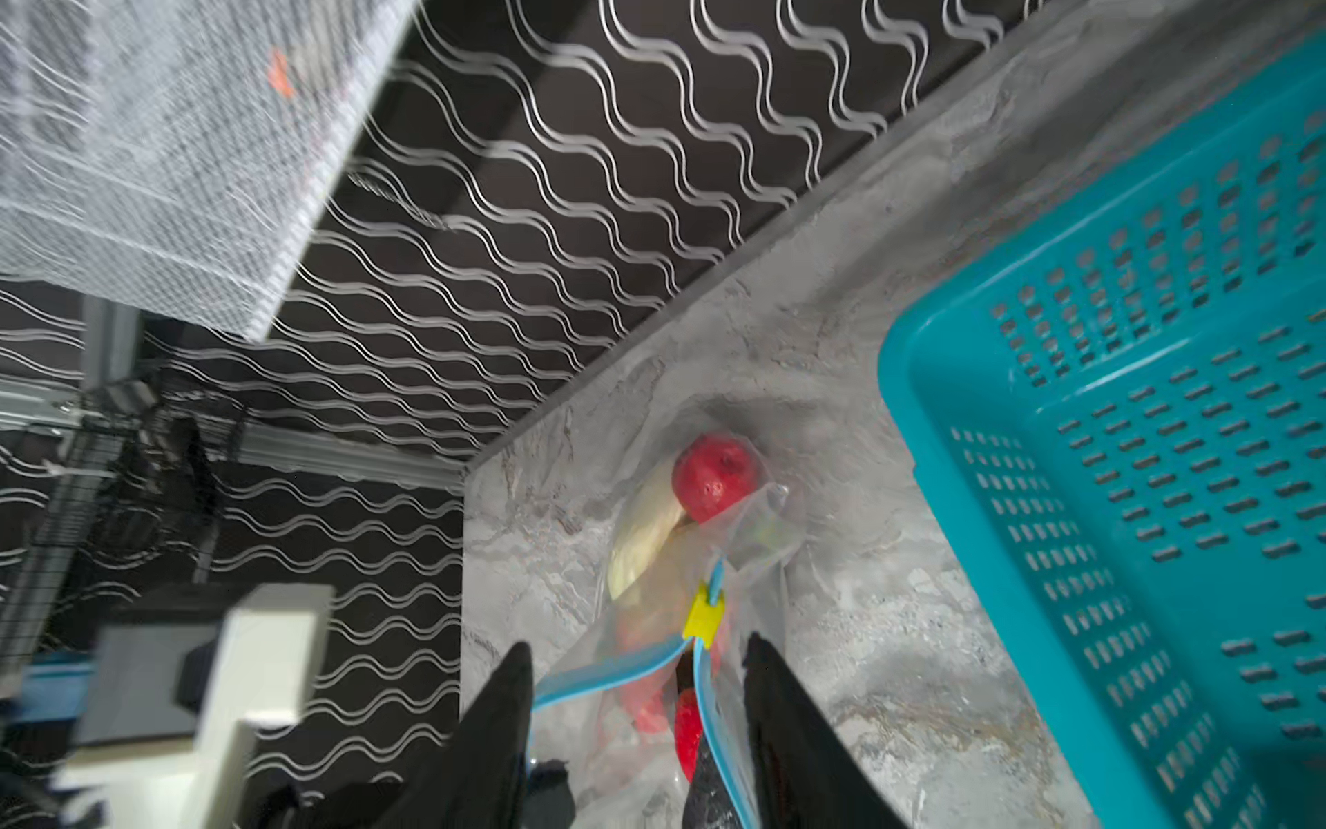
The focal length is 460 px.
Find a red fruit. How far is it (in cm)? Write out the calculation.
Location: (715, 473)
Endpoints: (676, 496), (752, 448)
Span in pixels = √((752 - 676)² + (496 - 448)²) = 90 px
Actual span ≈ 6.5 cm
Depth = focal length × actual span / span in pixels = 460 × 6.5 / 90 = 33.2 cm
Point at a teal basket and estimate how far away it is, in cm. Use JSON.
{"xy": [1102, 384], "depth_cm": 23.2}
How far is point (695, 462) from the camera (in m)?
0.340
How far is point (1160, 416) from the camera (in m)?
0.217
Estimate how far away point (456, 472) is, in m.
0.755
